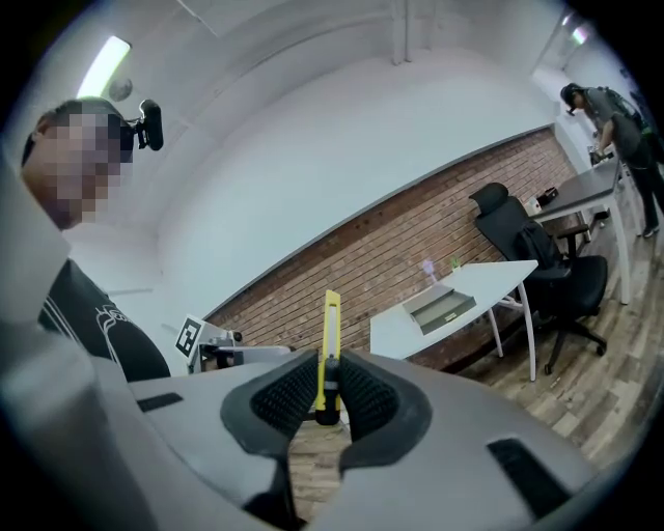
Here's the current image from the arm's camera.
### Quick one: depth of the knife in centimetres?
11.0

### How far is the point at x=394, y=230 located from the point at x=379, y=211 in centimetres?
18.0

